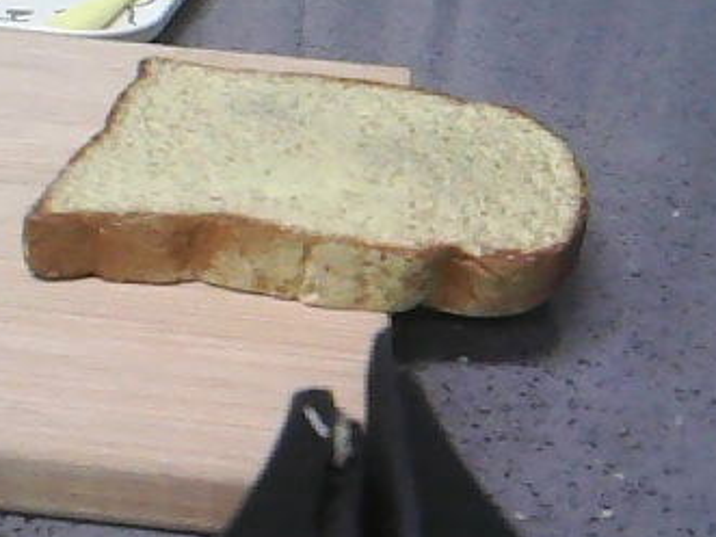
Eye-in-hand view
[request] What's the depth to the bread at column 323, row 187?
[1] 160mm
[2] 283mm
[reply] [2]
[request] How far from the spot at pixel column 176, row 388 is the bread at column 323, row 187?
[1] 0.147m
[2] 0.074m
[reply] [2]
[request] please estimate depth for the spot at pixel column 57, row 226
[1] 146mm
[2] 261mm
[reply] [2]
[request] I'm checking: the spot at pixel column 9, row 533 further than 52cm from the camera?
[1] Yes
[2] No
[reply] [2]
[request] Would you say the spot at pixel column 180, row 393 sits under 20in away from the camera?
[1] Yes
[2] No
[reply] [1]
